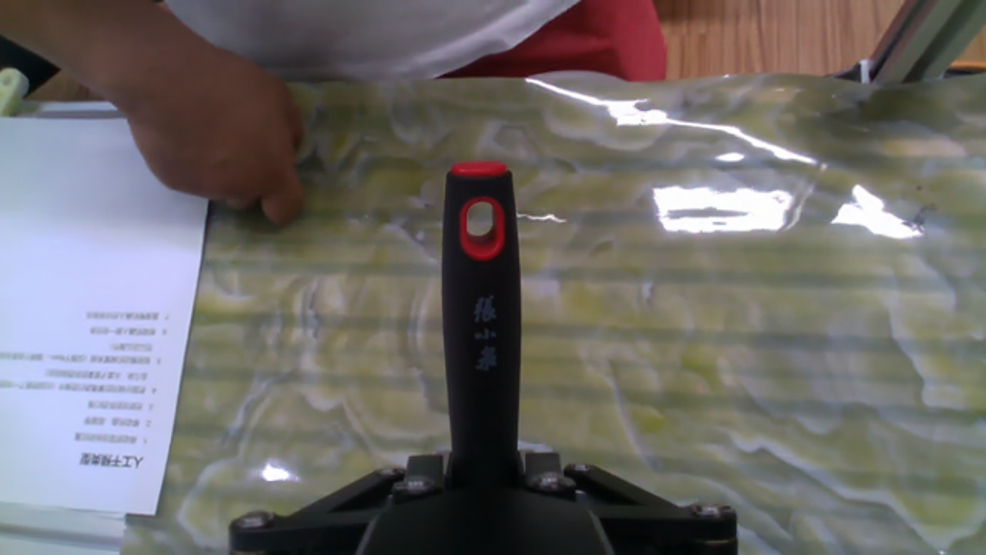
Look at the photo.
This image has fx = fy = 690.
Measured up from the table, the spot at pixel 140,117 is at 11.6 cm.
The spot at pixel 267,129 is 7.0 cm above the table.
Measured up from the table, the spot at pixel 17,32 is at 16.6 cm.
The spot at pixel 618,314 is 0.0 cm above the table.
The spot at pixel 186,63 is 12.6 cm above the table.
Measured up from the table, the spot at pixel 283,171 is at 4.3 cm.
